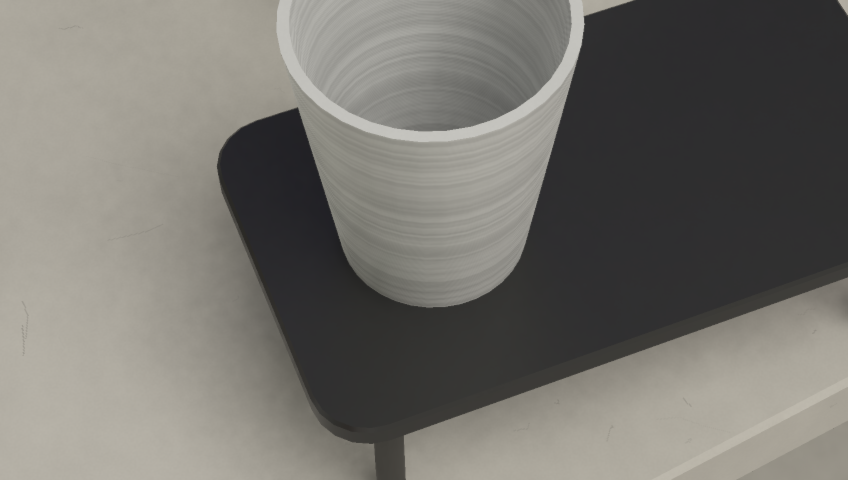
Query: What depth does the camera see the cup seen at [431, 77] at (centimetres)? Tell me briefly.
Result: The cup seen at [431, 77] has a depth from the camera of 54.7 cm.
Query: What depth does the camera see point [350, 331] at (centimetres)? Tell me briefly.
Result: Point [350, 331] has a depth from the camera of 54.3 cm.
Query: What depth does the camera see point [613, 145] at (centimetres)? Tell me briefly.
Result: Point [613, 145] has a depth from the camera of 57.6 cm.
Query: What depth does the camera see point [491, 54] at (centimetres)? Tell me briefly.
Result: Point [491, 54] has a depth from the camera of 53.4 cm.
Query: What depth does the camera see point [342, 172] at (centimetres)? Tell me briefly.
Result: Point [342, 172] has a depth from the camera of 49.5 cm.
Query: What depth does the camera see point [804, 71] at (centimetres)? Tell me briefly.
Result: Point [804, 71] has a depth from the camera of 59.0 cm.
